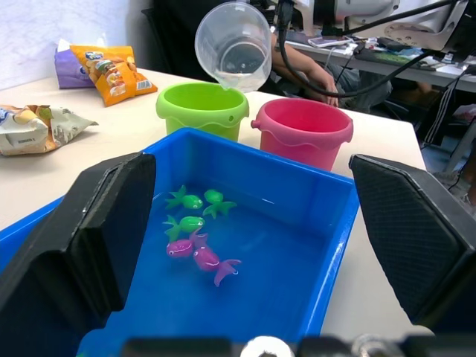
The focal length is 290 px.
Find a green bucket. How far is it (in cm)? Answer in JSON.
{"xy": [216, 111], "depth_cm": 33.1}
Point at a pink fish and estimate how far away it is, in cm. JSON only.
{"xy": [207, 260], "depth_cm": 24.5}
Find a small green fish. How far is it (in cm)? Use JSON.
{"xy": [189, 224], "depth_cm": 28.0}
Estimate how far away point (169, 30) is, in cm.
92.9
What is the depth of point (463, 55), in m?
0.316
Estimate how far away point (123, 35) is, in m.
0.834
